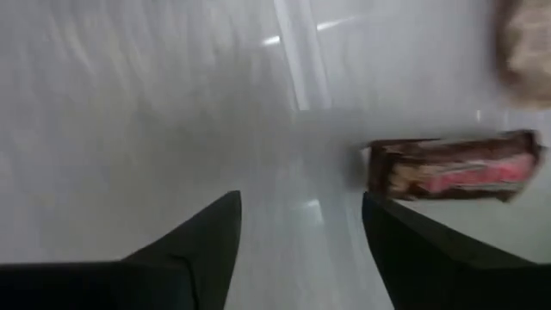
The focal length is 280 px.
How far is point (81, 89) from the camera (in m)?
0.124
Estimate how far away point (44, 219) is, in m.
0.136
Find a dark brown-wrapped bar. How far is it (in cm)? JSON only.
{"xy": [427, 168], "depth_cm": 12.8}
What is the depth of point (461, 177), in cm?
13.0
